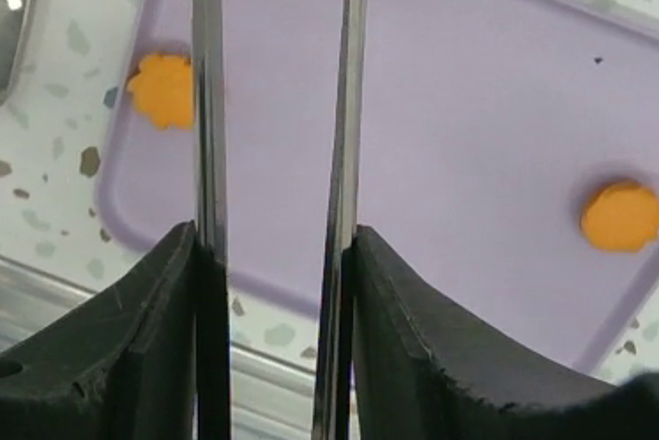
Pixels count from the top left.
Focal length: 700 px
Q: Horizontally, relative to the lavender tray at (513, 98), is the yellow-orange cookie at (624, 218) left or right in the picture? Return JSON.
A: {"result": "right"}
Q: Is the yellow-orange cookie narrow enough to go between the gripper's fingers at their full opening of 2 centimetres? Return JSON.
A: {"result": false}
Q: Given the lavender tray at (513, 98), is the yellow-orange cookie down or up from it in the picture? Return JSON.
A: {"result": "down"}
